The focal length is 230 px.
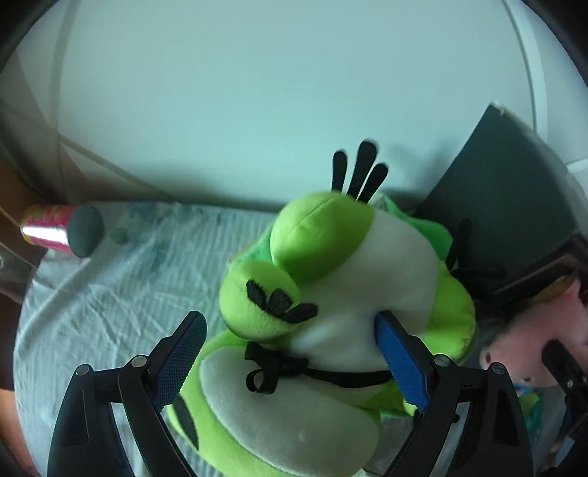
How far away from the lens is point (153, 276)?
0.19m

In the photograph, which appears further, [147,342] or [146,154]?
[146,154]

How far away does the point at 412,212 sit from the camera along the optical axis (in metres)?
0.23

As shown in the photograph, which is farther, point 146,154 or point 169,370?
point 146,154

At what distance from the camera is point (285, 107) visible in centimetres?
15.2

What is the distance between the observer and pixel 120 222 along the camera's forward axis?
0.700ft

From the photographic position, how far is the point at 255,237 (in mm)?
206

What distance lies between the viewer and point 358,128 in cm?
15.8

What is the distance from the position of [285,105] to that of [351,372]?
18.0 cm

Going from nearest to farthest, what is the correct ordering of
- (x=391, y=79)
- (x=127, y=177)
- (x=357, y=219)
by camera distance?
(x=357, y=219) → (x=391, y=79) → (x=127, y=177)

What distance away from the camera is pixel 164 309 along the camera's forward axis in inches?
7.02

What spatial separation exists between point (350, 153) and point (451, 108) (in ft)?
0.33

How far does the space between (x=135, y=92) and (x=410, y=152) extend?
10.03 inches

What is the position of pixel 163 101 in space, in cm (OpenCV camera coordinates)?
(-11.1, -13.1, 14.4)

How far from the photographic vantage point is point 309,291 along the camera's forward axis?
9.2 centimetres

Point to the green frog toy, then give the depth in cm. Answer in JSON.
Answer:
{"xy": [331, 294], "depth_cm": 9.2}

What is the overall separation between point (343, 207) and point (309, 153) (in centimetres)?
12.7

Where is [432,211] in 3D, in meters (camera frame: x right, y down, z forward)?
(0.139, -0.038, 0.188)
